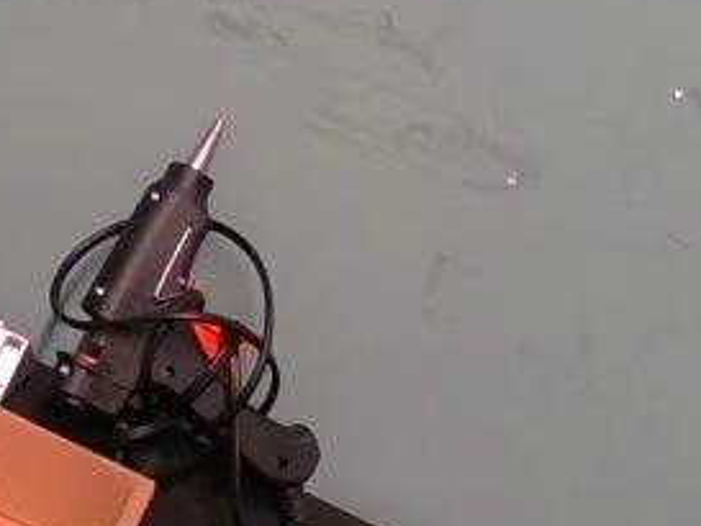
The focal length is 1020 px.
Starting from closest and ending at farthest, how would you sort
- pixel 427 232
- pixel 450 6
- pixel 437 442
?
pixel 450 6
pixel 427 232
pixel 437 442

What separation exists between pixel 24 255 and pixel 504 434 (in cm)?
21.5

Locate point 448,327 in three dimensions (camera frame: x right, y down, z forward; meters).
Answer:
(0.037, 0.026, 0.409)

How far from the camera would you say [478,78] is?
38.0cm

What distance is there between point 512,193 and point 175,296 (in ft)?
0.427

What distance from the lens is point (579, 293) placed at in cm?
39.9

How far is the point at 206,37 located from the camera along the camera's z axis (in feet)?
1.268

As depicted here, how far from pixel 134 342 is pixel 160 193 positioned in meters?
0.057

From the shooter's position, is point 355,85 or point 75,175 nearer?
point 355,85

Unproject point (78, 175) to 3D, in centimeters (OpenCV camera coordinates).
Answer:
(-11.3, -3.6, 41.0)

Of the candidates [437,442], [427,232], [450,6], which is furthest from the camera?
[437,442]

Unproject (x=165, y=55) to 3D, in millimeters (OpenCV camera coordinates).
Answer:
(-72, -81, 391)

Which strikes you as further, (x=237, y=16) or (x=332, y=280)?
(x=332, y=280)

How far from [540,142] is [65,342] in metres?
0.216

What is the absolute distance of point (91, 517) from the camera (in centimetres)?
32.7

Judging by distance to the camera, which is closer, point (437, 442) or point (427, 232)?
point (427, 232)

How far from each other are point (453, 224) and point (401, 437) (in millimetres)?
94

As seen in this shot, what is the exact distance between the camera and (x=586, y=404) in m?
0.412

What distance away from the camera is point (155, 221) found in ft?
1.218

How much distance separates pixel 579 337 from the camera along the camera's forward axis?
40.4cm

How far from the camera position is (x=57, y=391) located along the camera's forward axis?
1.178ft

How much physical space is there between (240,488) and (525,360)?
12.4 cm

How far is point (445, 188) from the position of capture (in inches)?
15.48
